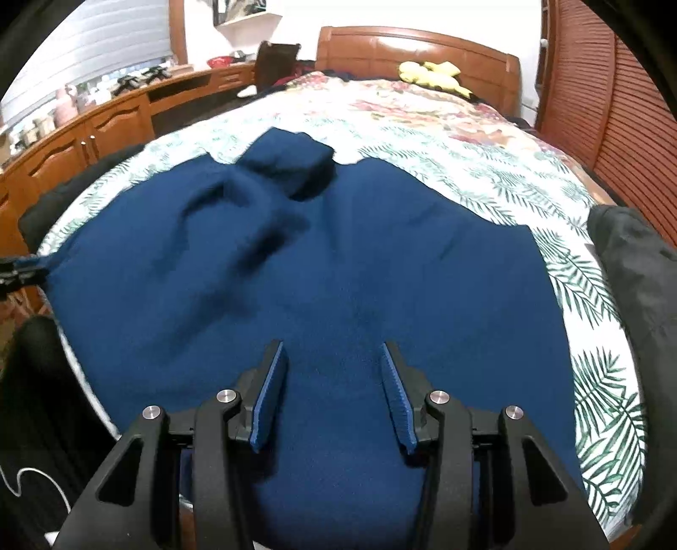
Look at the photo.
Operator: Tell me the distance from the viewpoint to the surface at 464,108. Round it. Spell it out.
Robot: one hundred five centimetres
Operator: how far behind the surface at 325,322, depth-wise, is the surface at 307,151? Round it. Spell it out.
Robot: ten centimetres
Operator: Which is nearer in depth, the surface at 290,404 or the surface at 279,293?
Robot: the surface at 290,404
Operator: So how far away from us is the surface at 486,375 in this picture? Round it. Spell it out.
Robot: eleven centimetres
Operator: the depth at the surface at 369,205? Round it. Spell it out.
Robot: twenty-two centimetres
Operator: how far away is the surface at 369,205 from the surface at 307,151
Round it. Spell it out.
Robot: nine centimetres
